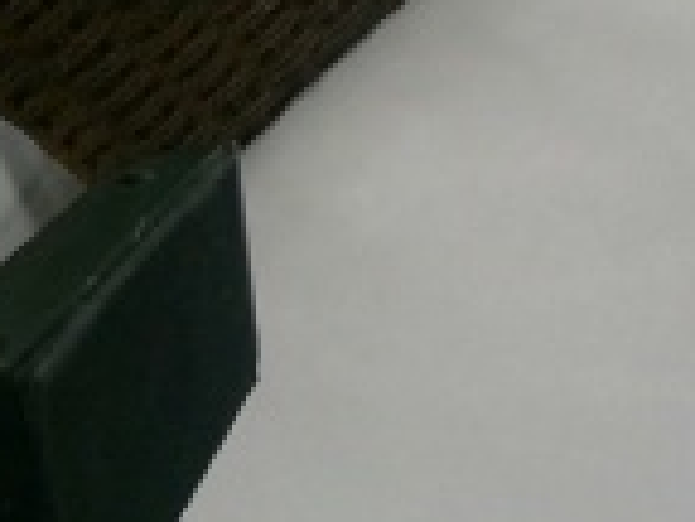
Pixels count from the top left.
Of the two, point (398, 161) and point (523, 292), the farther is point (398, 161).
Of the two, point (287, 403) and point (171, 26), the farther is point (171, 26).
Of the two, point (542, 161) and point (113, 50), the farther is point (113, 50).
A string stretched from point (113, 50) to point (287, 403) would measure 15.4 centimeters.
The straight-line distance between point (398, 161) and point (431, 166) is 1.7 centimeters.
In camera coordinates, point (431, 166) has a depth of 35.2 centimeters.
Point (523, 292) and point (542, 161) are 4.9 centimeters apart.
